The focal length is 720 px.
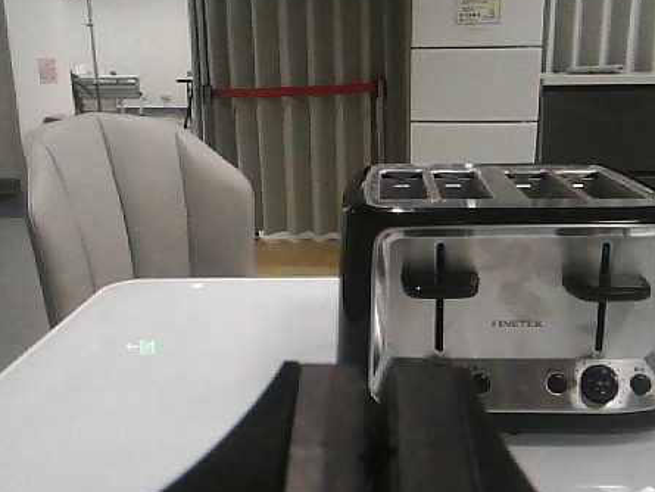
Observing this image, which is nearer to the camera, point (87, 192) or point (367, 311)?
point (367, 311)

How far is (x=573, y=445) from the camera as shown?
520mm

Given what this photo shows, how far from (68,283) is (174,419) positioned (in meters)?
0.891

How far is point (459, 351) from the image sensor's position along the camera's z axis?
516 mm

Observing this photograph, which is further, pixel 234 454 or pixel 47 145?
pixel 47 145

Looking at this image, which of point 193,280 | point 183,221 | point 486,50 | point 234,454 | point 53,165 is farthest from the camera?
point 486,50

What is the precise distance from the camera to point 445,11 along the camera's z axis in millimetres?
3332

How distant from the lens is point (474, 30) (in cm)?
333.3

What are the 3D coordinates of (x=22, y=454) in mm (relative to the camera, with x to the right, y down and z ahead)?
(-219, 150, 540)

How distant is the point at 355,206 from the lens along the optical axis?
513 mm

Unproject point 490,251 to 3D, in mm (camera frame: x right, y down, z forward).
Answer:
(113, 4, 494)

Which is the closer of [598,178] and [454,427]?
[454,427]

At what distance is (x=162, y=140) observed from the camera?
1.649 m

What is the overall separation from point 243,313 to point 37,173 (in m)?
0.779

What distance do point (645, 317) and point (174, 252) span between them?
1.275m

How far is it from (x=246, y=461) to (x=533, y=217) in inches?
17.07

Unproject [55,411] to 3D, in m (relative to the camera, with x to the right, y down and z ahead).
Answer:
(-0.219, 0.134, 0.604)

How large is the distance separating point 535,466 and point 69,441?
1.122 ft

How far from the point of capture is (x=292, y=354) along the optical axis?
70.5 cm

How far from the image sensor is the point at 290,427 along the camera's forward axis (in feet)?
0.312

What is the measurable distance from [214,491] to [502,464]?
3.5 centimetres

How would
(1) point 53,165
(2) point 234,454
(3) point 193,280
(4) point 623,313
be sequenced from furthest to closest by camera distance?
(1) point 53,165
(3) point 193,280
(4) point 623,313
(2) point 234,454

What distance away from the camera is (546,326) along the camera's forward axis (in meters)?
0.505
